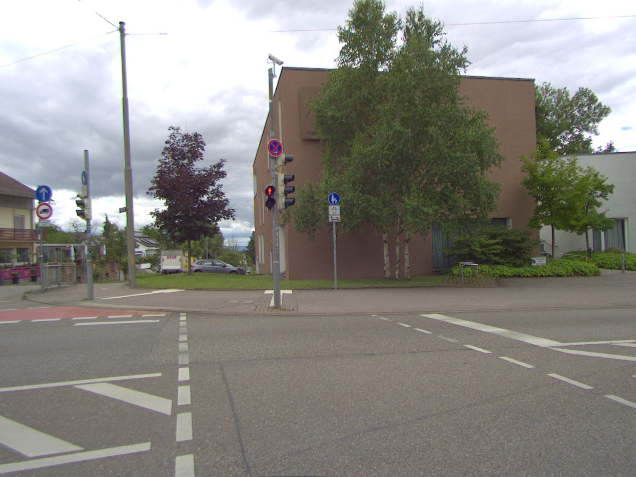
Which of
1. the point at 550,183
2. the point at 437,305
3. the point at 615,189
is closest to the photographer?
the point at 437,305

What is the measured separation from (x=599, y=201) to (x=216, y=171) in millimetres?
25429

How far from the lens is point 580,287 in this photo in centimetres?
1395

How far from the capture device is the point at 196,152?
2143cm

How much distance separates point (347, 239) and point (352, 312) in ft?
35.9

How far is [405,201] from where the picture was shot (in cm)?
1324

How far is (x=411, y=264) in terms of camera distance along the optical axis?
20.4 m

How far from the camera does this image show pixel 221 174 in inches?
868

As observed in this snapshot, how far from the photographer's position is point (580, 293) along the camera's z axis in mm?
12413

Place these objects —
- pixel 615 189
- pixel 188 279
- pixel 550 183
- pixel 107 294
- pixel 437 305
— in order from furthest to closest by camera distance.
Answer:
1. pixel 615 189
2. pixel 550 183
3. pixel 188 279
4. pixel 107 294
5. pixel 437 305

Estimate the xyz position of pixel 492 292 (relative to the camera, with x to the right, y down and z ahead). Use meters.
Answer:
(5.34, 1.60, 12.26)

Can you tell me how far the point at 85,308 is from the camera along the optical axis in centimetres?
909

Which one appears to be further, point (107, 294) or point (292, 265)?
point (292, 265)

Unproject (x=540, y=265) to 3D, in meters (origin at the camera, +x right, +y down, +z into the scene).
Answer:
(10.43, 1.23, 18.88)

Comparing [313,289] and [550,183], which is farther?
[550,183]

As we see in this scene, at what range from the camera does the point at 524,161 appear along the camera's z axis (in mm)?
19700

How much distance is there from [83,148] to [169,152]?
9.93 meters

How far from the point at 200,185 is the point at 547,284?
53.1ft

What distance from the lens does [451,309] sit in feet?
30.9

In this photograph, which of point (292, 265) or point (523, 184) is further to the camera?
point (523, 184)

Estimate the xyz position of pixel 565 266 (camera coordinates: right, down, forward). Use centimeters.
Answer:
(1157, 128, 1894)

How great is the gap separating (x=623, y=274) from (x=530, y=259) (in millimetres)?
3668

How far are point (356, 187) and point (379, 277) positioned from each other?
4.21 meters
